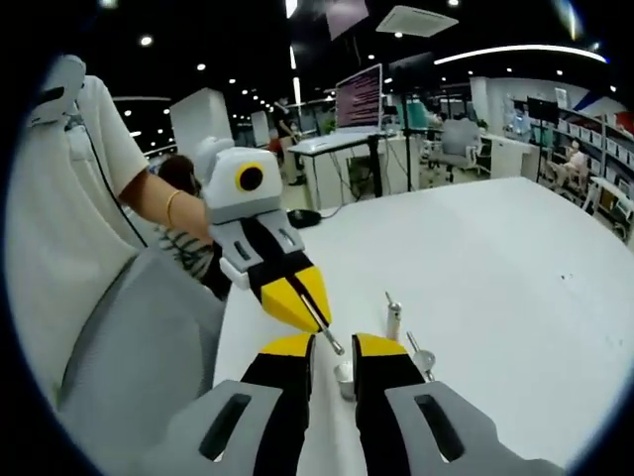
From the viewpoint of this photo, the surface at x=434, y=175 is 2675 mm away.
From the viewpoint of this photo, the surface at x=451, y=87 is 3465 mm away.
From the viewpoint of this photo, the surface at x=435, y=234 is 384 mm away.
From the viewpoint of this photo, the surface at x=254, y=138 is 4800 mm away.
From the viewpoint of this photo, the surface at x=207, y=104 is 2952 mm away.
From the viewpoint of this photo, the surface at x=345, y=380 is 134 mm away.
